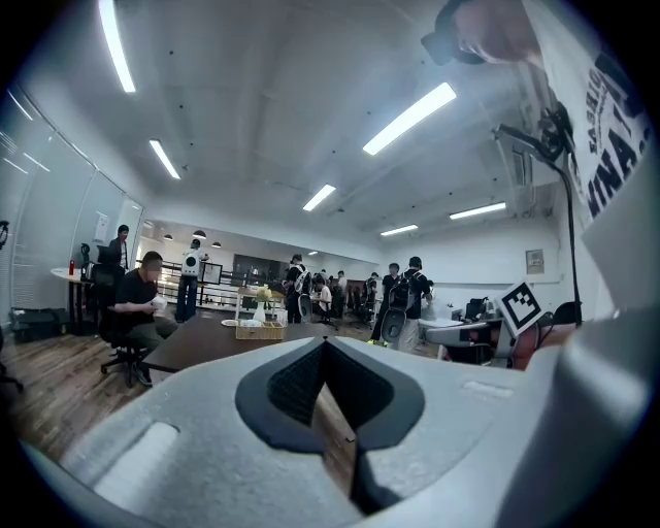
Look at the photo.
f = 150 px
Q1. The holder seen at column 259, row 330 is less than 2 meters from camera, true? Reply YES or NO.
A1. YES

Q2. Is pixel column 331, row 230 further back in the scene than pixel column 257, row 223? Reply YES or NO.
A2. YES

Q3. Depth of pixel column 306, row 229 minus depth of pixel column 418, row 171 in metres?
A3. 2.1 meters

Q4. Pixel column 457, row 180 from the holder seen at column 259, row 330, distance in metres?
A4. 4.2 meters

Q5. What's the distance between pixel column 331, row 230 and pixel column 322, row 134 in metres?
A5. 3.1 meters

